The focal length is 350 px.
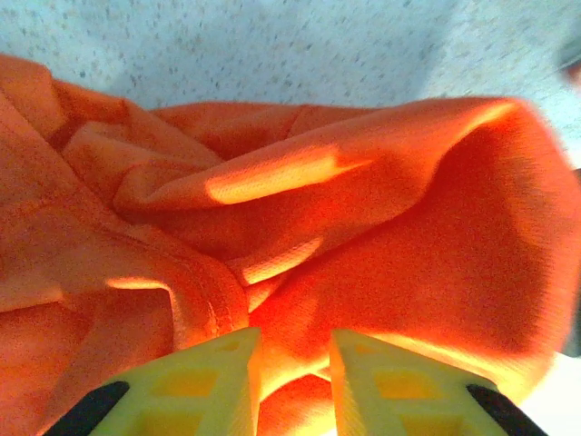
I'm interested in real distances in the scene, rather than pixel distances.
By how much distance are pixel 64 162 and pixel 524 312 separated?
189 millimetres

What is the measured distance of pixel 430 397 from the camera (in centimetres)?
6.1

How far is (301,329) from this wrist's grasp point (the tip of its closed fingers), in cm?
3.4

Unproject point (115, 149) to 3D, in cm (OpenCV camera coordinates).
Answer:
(-8.1, -3.2, 16.3)

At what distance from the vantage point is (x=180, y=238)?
153 mm

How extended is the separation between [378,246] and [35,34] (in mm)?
223

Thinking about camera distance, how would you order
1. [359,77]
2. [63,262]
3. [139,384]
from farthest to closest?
[359,77] → [63,262] → [139,384]

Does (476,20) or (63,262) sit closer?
(63,262)

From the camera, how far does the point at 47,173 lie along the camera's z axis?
0.16 m

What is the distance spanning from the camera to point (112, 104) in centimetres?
18.7

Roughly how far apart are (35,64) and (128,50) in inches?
1.99

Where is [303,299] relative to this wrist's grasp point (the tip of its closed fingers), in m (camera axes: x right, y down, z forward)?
(0.004, -0.004, 0.036)

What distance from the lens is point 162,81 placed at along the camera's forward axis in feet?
0.69

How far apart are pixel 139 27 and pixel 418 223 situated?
199 mm

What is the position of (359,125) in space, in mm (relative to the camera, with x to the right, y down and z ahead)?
(20, -27, 103)

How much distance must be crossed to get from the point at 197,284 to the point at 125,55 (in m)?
0.16

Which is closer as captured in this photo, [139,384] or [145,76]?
[139,384]

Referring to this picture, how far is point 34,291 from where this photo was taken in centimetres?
14.3

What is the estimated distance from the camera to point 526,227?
0.278ft

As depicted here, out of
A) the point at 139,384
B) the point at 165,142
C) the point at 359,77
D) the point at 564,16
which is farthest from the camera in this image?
the point at 564,16

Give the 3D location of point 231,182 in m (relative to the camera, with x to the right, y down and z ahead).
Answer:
(-0.020, -0.012, 0.122)

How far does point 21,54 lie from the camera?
197 millimetres

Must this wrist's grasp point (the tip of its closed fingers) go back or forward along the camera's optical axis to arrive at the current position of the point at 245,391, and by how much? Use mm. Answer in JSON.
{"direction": "back", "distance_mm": 25}

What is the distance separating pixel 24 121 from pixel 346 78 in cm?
18.1

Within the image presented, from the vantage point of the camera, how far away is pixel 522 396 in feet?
0.27

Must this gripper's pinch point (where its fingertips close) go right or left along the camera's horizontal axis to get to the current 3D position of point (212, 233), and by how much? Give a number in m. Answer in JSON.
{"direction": "left", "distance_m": 0.034}

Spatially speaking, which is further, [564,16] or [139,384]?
[564,16]
